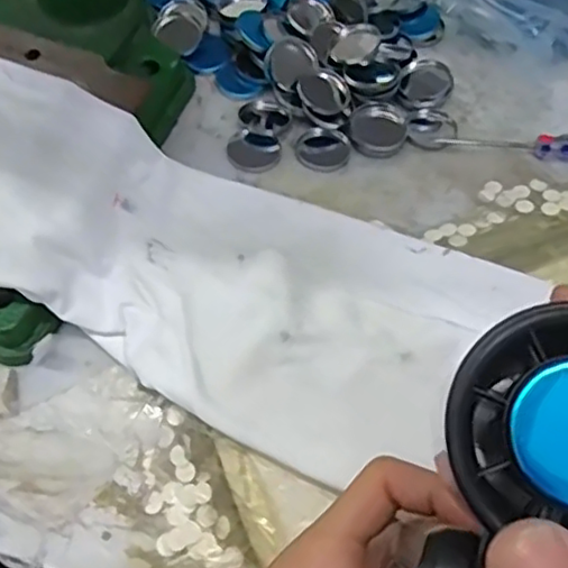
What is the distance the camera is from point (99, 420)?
1.098 ft

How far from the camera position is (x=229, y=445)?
1.030ft

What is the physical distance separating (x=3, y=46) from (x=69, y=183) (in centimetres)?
11.6

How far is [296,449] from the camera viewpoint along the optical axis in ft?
1.02

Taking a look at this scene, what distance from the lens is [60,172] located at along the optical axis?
0.35m

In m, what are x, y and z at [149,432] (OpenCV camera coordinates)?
(-0.063, 0.070, 0.331)

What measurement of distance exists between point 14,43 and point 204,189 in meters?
0.14

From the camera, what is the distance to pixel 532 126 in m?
0.42

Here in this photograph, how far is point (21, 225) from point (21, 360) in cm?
6.9

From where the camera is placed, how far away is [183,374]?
1.052 ft

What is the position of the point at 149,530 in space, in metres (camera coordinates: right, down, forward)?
(-0.059, 0.109, 0.311)

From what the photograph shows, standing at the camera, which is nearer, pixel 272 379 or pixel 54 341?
pixel 272 379

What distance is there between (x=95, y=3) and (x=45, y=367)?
217 millimetres

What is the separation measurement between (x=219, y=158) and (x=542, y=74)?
0.704ft

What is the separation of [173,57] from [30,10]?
90 mm

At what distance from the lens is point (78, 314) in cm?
34.4

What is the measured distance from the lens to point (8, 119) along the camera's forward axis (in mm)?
359

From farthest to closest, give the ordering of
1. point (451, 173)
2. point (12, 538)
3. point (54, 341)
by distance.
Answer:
1. point (451, 173)
2. point (54, 341)
3. point (12, 538)

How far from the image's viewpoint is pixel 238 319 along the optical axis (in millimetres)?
324

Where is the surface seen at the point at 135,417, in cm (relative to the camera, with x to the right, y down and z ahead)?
(-7.1, 6.3, 33.4)

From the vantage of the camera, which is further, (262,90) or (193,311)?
(262,90)

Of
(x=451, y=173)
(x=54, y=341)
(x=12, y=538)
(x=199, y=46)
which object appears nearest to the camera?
(x=12, y=538)

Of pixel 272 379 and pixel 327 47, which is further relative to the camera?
pixel 327 47
